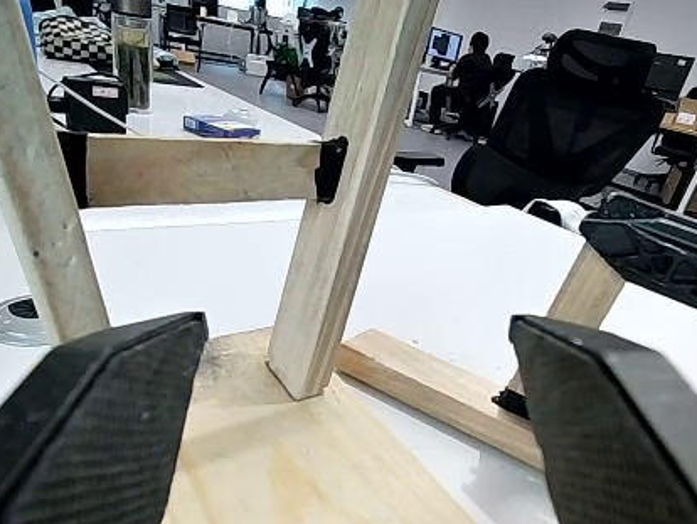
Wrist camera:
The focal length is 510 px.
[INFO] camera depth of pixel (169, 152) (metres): 0.19
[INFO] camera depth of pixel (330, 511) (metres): 0.19
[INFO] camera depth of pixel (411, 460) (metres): 0.22
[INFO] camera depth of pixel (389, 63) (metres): 0.21
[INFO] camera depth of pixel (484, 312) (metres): 0.43
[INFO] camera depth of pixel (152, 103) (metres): 1.02
